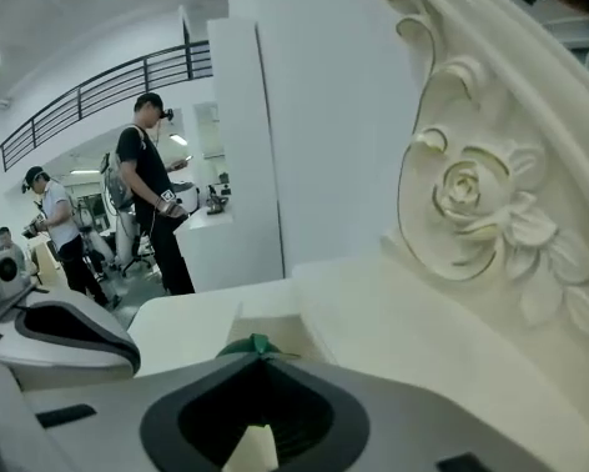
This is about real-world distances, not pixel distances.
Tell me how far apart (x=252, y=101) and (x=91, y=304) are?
3.428 ft

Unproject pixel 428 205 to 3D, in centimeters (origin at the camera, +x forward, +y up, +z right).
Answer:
(16.4, 3.1, 12.6)

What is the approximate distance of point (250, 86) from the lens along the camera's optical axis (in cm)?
81.3

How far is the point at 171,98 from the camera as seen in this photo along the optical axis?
91.58 inches

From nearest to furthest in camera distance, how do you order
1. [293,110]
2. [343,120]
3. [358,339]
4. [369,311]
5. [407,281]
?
[358,339] → [369,311] → [407,281] → [343,120] → [293,110]

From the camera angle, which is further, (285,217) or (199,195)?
(199,195)

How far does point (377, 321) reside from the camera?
140 mm

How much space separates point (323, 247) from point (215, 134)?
439.7 centimetres

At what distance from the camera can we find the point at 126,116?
86.07 inches

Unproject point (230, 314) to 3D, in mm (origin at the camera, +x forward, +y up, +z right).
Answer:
(275, -126, -102)

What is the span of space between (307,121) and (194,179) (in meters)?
2.979

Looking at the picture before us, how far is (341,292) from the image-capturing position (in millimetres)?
178

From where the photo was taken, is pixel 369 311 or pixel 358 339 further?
pixel 369 311

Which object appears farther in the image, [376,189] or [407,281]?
[376,189]

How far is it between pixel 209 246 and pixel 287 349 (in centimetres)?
93.2

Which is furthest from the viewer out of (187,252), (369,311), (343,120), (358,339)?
(187,252)

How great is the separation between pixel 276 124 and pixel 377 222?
0.738 m

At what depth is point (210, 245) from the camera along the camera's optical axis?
98.0 centimetres

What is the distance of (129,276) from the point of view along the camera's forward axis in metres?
1.882

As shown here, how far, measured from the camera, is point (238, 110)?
833 millimetres

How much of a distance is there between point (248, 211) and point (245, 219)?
0.151 ft

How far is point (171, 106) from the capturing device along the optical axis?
237.0 cm

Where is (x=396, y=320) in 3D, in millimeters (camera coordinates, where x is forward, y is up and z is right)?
(140, -66, 86)
